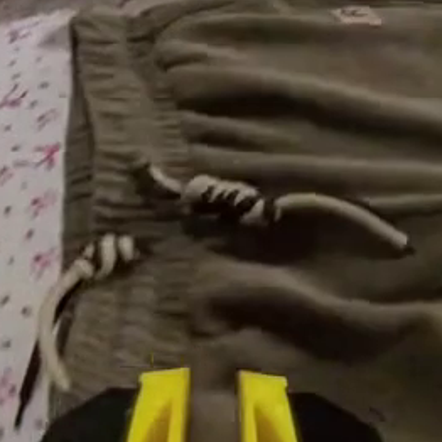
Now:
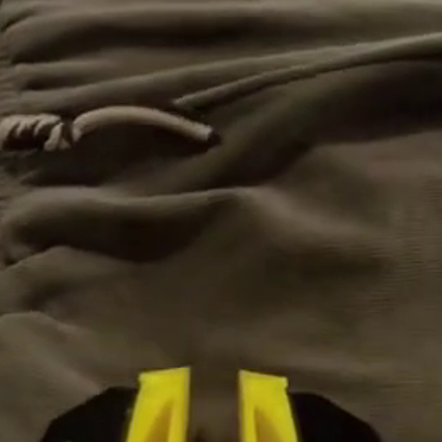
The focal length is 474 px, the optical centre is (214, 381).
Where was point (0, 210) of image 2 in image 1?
[182, 273]
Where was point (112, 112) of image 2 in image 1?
[312, 199]
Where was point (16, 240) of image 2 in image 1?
[208, 314]
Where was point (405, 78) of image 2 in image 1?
out of view
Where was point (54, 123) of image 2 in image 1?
[255, 197]
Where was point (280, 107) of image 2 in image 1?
out of view
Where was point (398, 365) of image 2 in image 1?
out of view
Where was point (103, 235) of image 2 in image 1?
[295, 325]
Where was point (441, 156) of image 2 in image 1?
out of view
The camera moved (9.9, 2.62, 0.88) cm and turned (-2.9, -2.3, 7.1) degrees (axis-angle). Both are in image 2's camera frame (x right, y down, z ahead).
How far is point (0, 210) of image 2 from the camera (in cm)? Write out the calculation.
In image 1: (182, 273)
Lens distortion: too large to triangulate
Estimated depth ≈ 23.1 cm
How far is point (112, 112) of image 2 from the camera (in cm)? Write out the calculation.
In image 1: (312, 199)
Lens distortion: too large to triangulate
Estimated depth ≈ 21.5 cm
